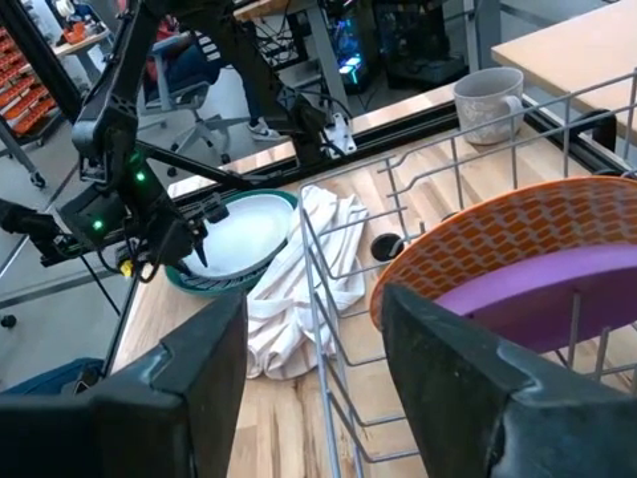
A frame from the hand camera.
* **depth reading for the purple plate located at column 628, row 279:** 235 millimeters
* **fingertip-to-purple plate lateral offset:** 186 millimeters to the right
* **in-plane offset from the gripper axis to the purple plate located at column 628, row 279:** 186 millimeters to the right; 48 millimeters down
